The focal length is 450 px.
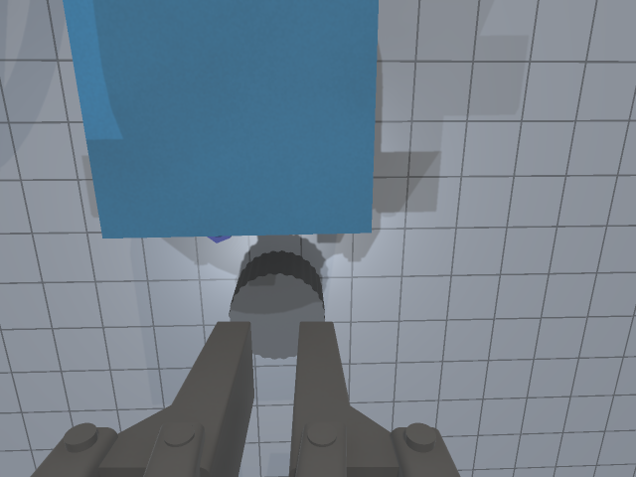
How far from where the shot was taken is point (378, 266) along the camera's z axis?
0.570 feet

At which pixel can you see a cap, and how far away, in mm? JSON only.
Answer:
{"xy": [277, 301], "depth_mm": 152}

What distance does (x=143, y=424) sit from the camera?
7.5 cm

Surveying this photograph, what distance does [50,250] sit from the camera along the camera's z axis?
6.53 inches

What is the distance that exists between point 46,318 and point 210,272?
67 mm

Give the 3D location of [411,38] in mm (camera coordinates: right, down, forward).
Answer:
(31, -66, 148)

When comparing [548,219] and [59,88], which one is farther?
[548,219]

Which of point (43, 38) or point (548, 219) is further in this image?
point (548, 219)

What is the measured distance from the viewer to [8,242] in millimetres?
164

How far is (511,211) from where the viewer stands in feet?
0.55

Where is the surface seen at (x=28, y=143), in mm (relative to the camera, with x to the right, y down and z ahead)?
(-99, -32, 154)

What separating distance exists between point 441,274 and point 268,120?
107mm

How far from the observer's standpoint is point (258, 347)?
15.7 cm

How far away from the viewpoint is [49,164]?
15.6 cm

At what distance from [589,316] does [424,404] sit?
0.08 metres

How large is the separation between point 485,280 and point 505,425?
7.3 centimetres

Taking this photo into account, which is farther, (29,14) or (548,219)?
(548,219)

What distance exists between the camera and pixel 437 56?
5.92 inches

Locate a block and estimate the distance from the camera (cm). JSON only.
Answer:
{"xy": [228, 114], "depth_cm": 9.5}
